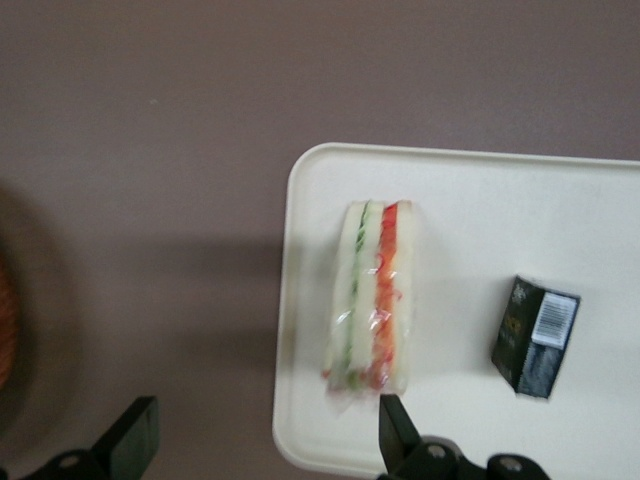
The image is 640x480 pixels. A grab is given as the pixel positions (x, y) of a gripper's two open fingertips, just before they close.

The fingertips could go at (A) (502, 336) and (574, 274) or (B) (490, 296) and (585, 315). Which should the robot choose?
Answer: B

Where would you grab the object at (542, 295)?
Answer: [[503, 387], [564, 280]]

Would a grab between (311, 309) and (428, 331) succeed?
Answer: Yes

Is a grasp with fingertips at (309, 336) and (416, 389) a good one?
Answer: Yes

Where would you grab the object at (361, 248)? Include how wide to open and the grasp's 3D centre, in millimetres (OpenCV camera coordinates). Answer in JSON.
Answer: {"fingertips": [[302, 308], [439, 330]], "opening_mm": 89, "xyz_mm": [30, 48, 252]}

